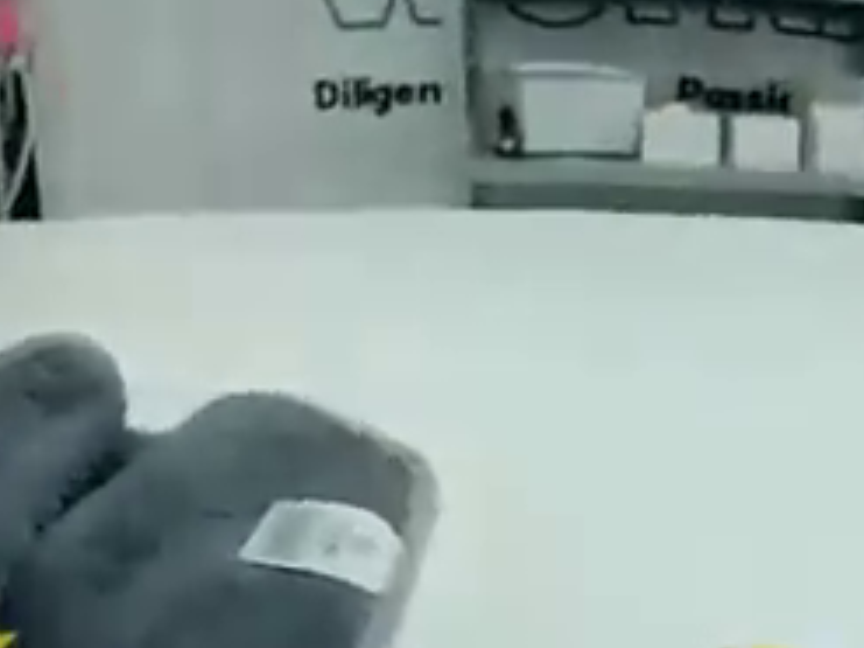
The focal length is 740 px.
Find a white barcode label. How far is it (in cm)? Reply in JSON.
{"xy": [309, 534], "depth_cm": 23.9}
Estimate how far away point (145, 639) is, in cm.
18.8
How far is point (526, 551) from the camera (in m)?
0.244
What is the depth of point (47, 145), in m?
2.710
